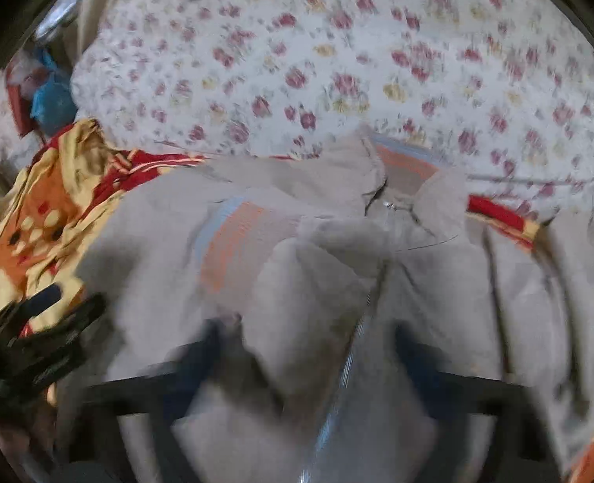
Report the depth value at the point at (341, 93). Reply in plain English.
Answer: Its depth is about 24.4 centimeters.
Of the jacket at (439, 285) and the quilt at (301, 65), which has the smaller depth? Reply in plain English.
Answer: The jacket is closest.
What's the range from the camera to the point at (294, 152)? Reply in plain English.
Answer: About 29.2 centimeters.
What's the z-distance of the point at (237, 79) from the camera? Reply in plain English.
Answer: I'd estimate 27.3 centimeters.
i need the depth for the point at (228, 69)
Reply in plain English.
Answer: I'd say 27.3 centimeters.
